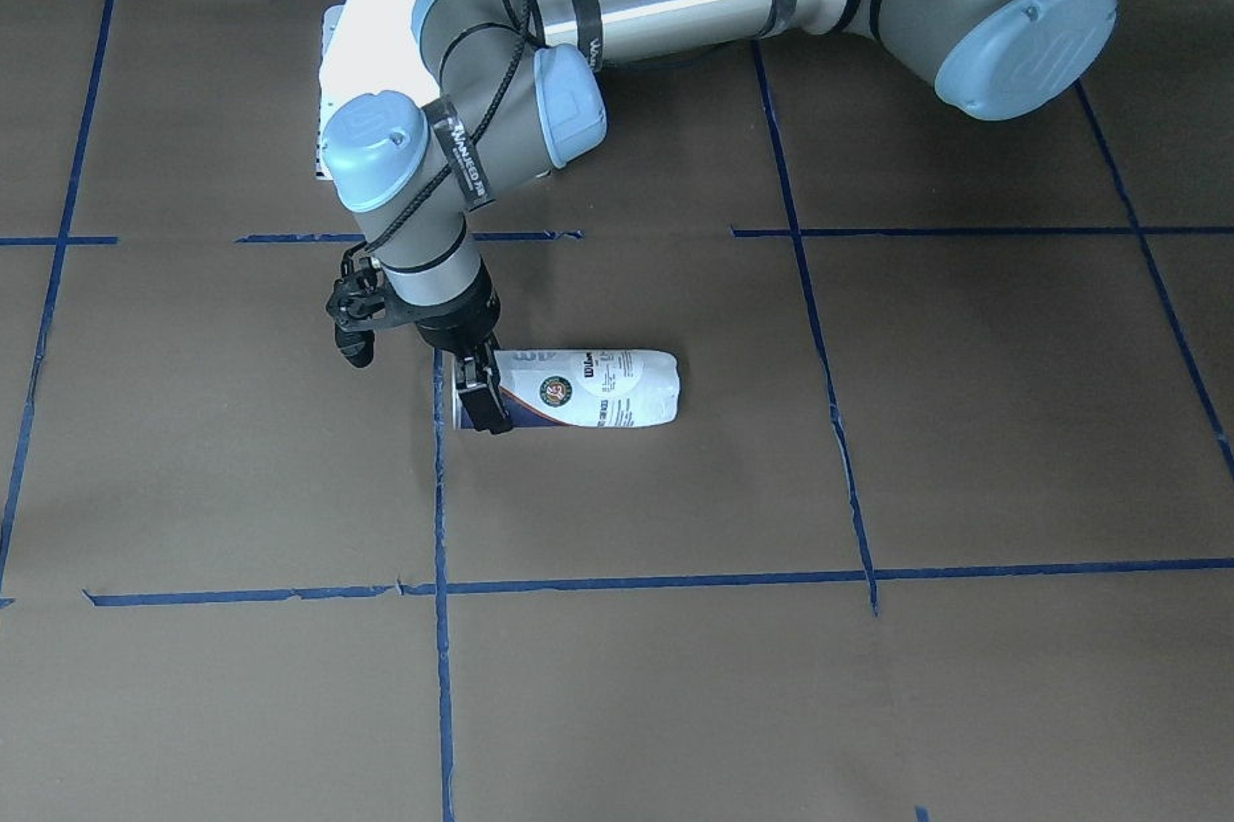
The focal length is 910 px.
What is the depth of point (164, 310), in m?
0.940
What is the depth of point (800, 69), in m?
1.126
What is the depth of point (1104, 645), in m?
0.841
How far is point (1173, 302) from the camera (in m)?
1.007
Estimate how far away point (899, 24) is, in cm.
73.9
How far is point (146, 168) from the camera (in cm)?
101.3
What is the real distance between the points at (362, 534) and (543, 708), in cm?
23.1
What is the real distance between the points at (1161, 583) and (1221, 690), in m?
0.105
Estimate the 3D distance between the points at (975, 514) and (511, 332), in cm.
49.0
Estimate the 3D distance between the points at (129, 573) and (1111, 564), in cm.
92.3
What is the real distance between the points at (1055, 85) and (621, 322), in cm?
42.0
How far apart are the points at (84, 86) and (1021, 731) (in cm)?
119.1
